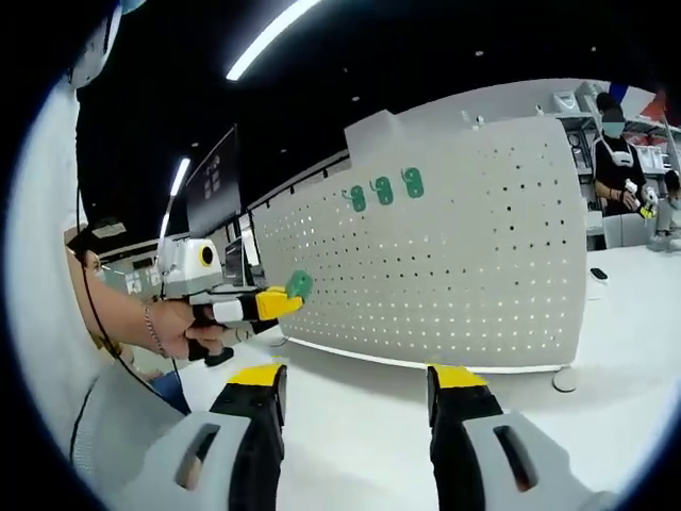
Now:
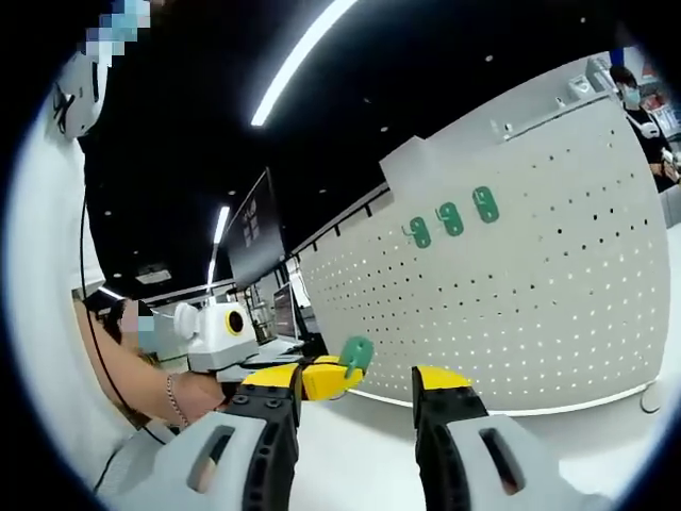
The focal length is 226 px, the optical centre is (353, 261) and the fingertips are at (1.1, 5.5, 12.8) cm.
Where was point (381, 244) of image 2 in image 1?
[325, 205]
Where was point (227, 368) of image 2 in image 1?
[198, 294]
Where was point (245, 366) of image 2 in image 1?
[211, 294]
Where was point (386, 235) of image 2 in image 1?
[330, 197]
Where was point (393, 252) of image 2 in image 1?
[334, 213]
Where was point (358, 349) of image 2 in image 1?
[300, 282]
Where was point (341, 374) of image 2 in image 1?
[284, 298]
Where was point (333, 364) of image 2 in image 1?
[280, 292]
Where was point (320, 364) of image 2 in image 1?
[270, 292]
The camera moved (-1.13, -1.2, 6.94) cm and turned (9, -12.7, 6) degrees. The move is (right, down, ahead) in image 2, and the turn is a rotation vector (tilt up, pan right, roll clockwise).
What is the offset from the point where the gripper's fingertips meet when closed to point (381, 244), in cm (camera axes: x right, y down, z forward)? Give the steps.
Match in image 1: (325, 205)
Lens distortion: small
With the camera's turn undone = (325, 205) rotated by (-9, 12.7, -6) degrees = (372, 242)
Disparity in x = 372 − 381 = -9 px, too small to triangulate
Depth ≈ 36.5 cm
Right of the camera = (x − centre x) × depth / focal length = (381 − 353) × 36.5 / 226 = 4.5 cm
Down from the camera = (y − centre y) × depth / focal length = (244 − 261) × 36.5 / 226 = -2.7 cm
Offset = (right, down, depth) − fingertips = (4.5, -2.7, 36.5) − (1.1, 5.5, 12.8) = (3.4, -8.2, 23.7) cm
Between the fingers? no
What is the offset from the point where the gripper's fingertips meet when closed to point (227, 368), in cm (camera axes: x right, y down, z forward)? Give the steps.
Match in image 1: (198, 294)
Lens distortion: too large to triangulate
Depth ≈ 17.1 cm
Right of the camera ≈ -11.9 cm
Down from the camera ≈ 10.1 cm
Offset = (right, down, depth) − fingertips = (-11.9, 10.1, 17.1) − (1.1, 5.5, 12.8) = (-13.0, 4.6, 4.3) cm
Between the fingers? no
